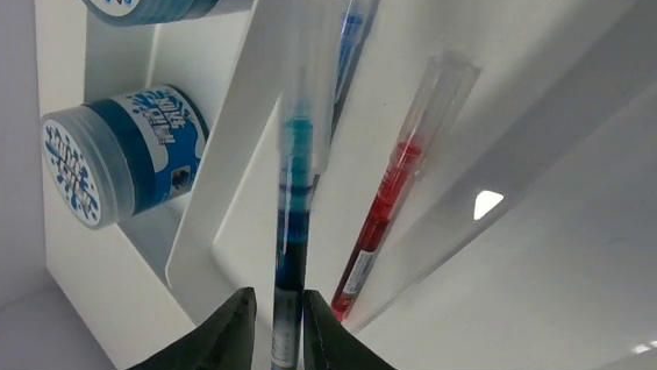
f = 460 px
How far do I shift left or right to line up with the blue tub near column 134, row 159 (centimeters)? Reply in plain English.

The off-center distance of the blue tub near column 134, row 159 from the gripper centerline is 7.5 cm to the left.

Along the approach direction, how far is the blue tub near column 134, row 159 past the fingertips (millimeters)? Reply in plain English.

Projected onto the approach axis, the distance from the fingertips to the blue tub near column 134, row 159 comes to 97 mm.

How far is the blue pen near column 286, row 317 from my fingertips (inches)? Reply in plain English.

The Euclidean distance from the gripper fingertips to the blue pen near column 286, row 317 is 0.3 in.

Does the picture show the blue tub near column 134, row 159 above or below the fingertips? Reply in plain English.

The blue tub near column 134, row 159 appears above the fingertips in the picture.

